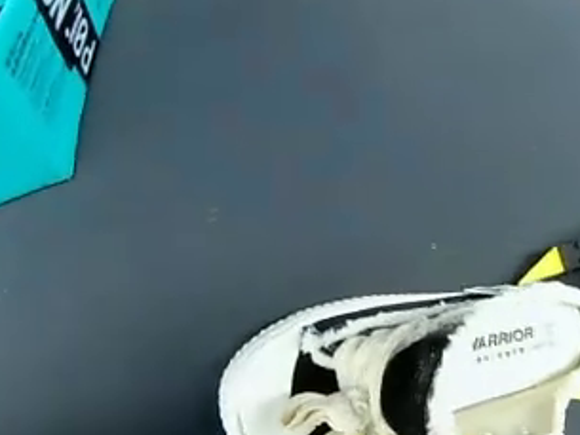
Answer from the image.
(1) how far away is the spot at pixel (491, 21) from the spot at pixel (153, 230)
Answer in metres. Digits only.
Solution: 0.373
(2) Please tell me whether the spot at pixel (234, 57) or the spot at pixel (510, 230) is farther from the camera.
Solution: spot at pixel (234, 57)
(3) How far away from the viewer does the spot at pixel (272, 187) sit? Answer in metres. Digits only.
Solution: 0.288
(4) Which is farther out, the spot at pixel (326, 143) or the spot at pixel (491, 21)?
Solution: spot at pixel (491, 21)
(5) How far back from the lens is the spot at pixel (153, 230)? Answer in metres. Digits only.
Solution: 0.280
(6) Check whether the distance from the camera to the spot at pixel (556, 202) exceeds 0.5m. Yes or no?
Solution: no
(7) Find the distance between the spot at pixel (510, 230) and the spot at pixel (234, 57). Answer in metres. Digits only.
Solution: 0.269
